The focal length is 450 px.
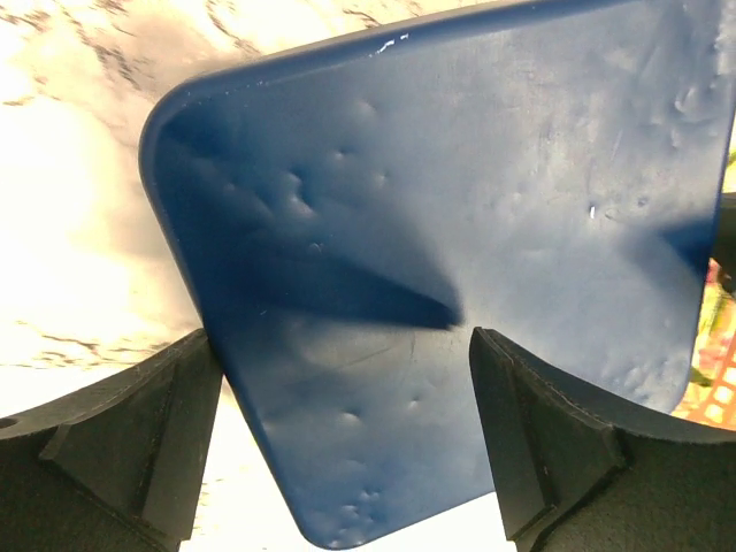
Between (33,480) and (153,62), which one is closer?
(33,480)

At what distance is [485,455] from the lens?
7.16 inches

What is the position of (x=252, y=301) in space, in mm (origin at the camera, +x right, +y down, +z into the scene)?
(-35, 6, 133)

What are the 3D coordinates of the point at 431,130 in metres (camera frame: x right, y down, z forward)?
(0.017, -0.042, 0.127)

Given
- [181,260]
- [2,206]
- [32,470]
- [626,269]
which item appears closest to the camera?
[32,470]

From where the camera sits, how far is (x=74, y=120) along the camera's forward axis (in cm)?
14.4

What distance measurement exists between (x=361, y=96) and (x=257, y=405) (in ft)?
0.326

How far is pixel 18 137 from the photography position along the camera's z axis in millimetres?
140

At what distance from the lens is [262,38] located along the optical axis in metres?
0.158

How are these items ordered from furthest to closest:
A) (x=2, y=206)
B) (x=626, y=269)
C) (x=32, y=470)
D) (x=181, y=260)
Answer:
1. (x=626, y=269)
2. (x=2, y=206)
3. (x=181, y=260)
4. (x=32, y=470)

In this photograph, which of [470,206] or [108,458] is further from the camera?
[470,206]

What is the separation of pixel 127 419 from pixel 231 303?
51 millimetres

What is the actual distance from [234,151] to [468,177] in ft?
0.223

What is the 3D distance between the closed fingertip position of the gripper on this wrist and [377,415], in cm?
3.3

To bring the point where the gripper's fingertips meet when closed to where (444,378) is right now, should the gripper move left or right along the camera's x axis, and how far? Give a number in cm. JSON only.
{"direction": "right", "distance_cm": 3.3}

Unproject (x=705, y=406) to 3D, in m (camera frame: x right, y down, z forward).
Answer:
(0.317, 0.119, 0.423)

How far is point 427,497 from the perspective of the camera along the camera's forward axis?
0.184m

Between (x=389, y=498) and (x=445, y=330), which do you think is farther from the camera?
(x=389, y=498)

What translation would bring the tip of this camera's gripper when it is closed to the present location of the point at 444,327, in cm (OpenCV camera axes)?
(3.2, -0.3, 0.6)

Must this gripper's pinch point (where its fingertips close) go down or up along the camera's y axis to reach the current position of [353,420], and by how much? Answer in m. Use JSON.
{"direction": "down", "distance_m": 0.030}

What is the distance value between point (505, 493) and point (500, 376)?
1.18 inches

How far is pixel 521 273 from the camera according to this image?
0.512 ft

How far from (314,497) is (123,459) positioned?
98mm

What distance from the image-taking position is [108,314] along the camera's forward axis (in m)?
0.173

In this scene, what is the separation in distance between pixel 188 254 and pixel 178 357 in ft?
0.093

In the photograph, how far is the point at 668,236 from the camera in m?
0.170

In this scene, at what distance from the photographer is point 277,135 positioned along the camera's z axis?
117 mm
